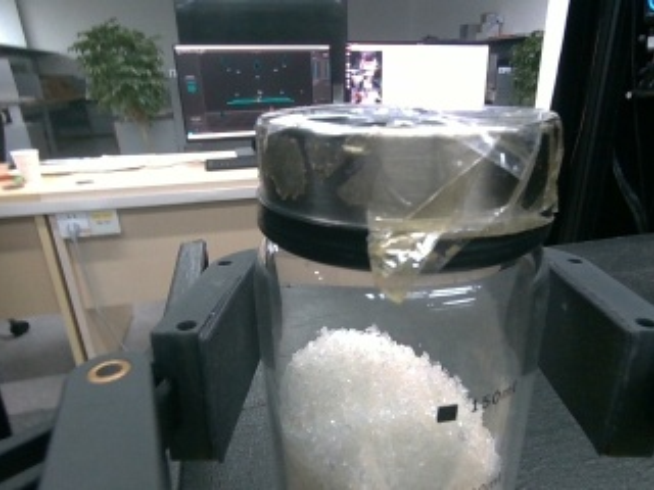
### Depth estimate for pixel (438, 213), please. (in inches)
3 inches

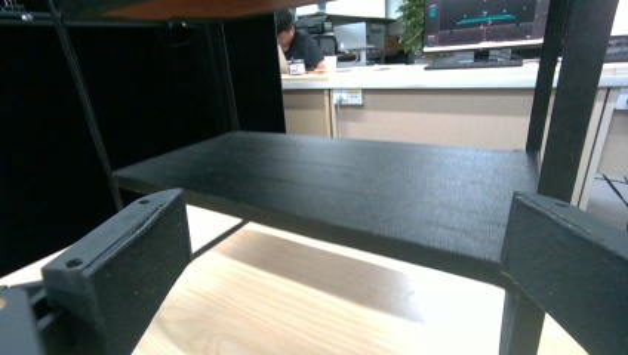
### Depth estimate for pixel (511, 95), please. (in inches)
46 inches

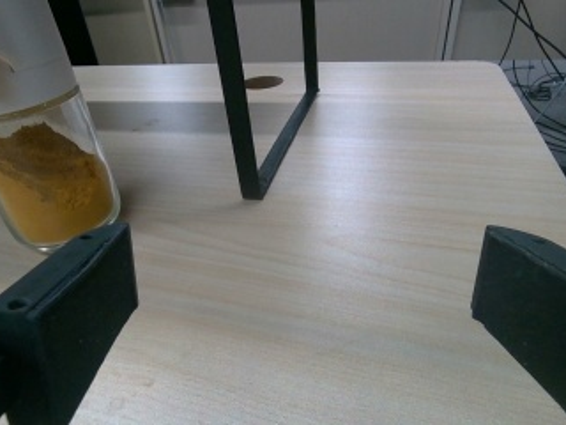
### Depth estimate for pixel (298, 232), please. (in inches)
10 inches

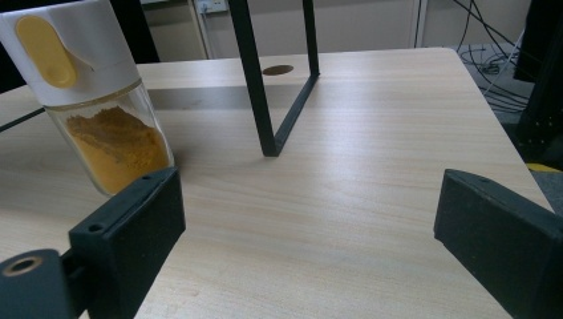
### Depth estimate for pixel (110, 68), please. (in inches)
9 inches

